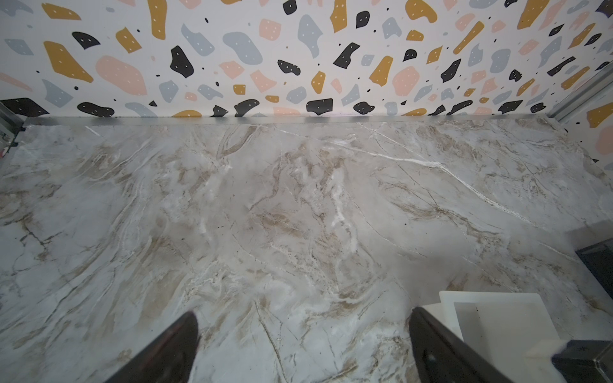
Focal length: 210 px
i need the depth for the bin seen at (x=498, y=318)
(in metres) 0.269m
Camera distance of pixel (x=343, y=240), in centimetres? 31.2cm
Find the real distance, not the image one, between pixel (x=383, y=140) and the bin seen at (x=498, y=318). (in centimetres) 30.0cm
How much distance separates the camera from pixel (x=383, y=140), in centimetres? 41.8cm
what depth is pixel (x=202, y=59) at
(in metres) 0.328m
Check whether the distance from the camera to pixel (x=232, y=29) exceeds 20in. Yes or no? no
